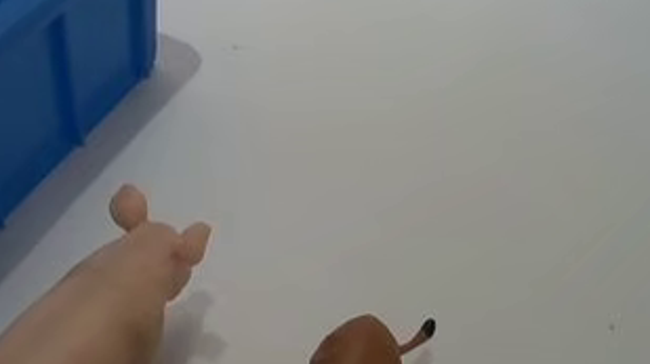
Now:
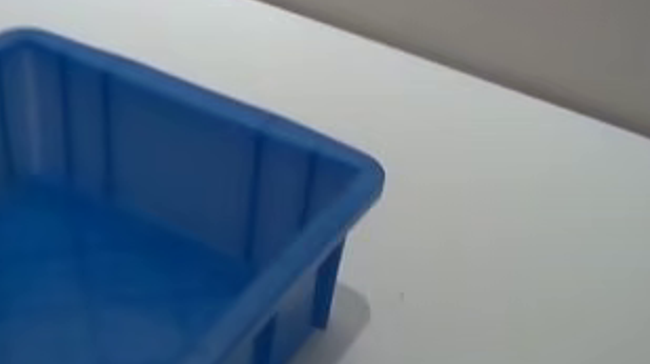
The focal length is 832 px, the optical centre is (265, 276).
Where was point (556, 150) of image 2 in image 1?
out of view
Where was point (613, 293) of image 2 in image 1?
[454, 33]
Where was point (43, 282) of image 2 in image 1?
out of view
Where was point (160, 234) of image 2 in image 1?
out of view
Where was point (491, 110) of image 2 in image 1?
out of view
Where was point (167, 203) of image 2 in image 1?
out of view
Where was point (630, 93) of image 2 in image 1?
out of view
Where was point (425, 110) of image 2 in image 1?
out of view
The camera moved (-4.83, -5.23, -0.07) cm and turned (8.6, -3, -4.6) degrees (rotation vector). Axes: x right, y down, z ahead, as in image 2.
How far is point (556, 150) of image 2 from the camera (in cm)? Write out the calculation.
Match in image 1: out of view, so can't triangulate
Estimated depth ≈ 46.7 cm
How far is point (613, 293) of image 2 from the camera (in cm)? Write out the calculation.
Match in image 1: (454, 33)
Lens distortion: small
Without the rotation = (454, 33) rotated by (-8.6, 3, 4.6) degrees = (508, 179)
Disparity in y = 179 - 293 = -114 px
Pixels from centre = 179 - 276 = -97 px
Depth = (focal length * move down - pixels from centre * move ahead) / disparity = (832 * (-5.23) - (-97) * (-0.07)) / (-114) = (-4351.36 - 6.79) / (-114) = -4358.15 / (-114) = 38.2 cm
